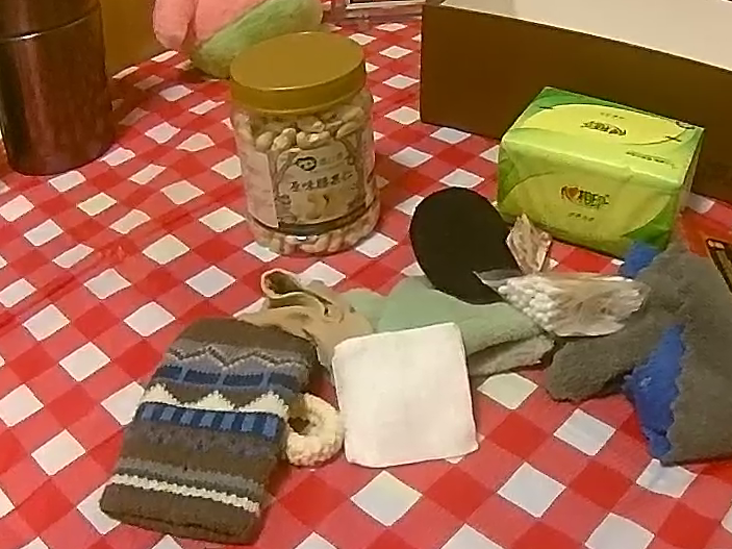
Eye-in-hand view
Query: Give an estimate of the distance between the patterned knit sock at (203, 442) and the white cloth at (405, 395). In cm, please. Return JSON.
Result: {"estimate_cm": 11.4}
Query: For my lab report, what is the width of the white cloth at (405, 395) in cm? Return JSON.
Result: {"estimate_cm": 7.2}
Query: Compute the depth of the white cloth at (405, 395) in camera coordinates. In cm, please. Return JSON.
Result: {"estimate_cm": 42.9}
